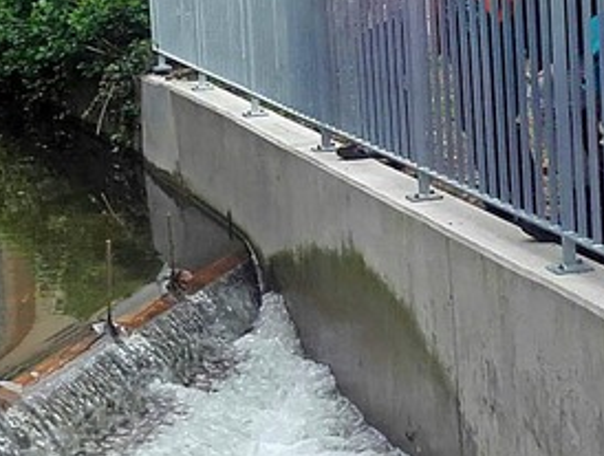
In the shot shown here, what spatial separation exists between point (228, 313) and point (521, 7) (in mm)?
3521

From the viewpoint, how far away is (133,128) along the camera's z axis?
1361 centimetres

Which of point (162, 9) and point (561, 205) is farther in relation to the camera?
point (162, 9)

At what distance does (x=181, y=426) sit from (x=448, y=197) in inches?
63.5

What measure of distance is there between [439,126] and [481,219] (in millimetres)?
502

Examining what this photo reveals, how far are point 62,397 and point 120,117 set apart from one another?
6604 mm

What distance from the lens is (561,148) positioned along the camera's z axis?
213 inches

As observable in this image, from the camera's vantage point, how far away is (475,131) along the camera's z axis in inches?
247

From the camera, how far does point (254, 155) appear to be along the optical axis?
950cm

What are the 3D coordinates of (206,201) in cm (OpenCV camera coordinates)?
(-60, -17, 1094)

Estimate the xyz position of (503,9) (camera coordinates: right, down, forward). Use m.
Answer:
(0.67, -0.73, 5.77)

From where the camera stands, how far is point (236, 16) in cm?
1011

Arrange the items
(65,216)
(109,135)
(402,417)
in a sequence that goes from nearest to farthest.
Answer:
(402,417)
(65,216)
(109,135)

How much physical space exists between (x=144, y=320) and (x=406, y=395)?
6.21ft

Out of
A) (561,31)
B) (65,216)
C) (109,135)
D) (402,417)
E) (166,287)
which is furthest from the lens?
(109,135)

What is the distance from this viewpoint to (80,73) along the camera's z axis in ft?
49.1

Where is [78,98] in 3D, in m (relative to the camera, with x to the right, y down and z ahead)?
(-1.92, -1.12, 15.10)

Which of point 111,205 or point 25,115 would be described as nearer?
point 111,205

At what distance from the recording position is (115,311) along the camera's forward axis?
879 cm

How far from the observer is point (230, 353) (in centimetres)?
846

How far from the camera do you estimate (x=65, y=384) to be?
7532mm

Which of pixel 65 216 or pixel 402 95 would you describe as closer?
pixel 402 95

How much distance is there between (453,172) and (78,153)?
778 cm
